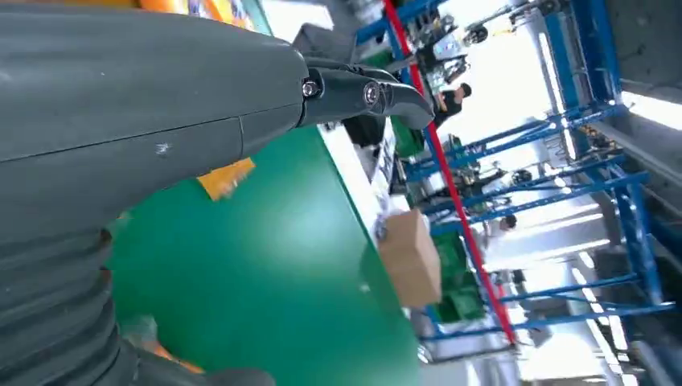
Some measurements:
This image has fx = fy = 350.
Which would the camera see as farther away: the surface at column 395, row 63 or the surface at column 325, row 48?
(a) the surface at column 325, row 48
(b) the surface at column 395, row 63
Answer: b
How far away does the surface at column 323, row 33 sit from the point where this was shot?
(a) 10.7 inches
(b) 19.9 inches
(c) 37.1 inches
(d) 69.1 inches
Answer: c
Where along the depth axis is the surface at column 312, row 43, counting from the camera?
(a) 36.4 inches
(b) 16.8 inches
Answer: a
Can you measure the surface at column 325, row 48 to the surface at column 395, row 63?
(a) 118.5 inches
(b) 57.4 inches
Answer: b
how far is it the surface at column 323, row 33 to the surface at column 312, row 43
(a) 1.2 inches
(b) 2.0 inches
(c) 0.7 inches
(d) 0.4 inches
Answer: b
